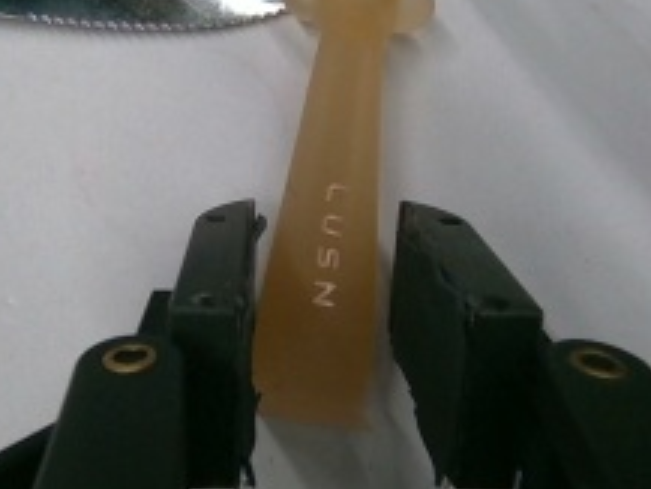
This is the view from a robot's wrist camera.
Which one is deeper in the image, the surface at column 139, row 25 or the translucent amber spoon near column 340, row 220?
The surface at column 139, row 25
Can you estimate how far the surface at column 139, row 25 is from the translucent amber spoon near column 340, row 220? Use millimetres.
61 millimeters
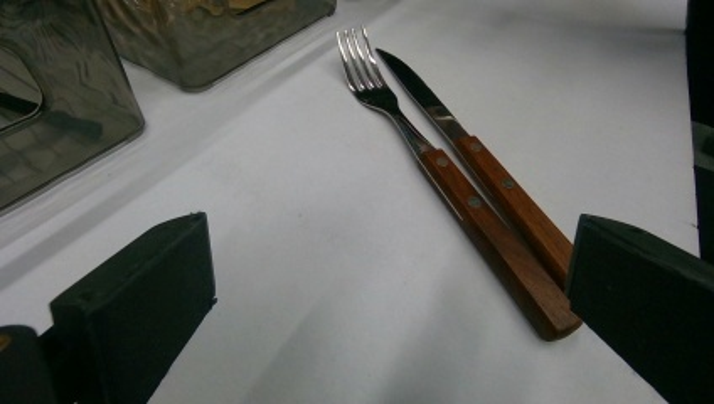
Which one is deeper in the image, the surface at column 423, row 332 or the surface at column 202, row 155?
The surface at column 202, row 155
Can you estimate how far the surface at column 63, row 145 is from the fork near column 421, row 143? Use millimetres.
161 millimeters
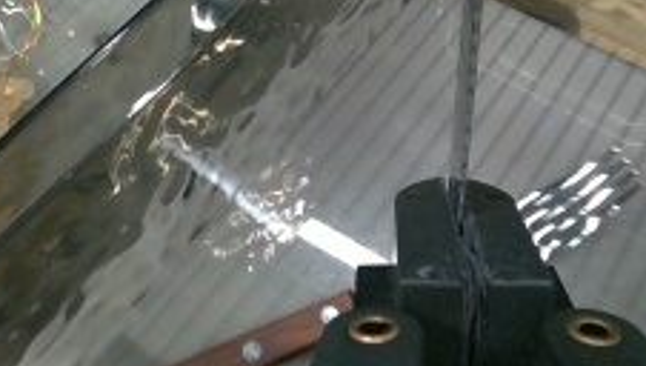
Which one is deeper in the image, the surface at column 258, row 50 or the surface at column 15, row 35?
The surface at column 15, row 35
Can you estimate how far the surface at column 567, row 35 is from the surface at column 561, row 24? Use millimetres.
8 millimeters
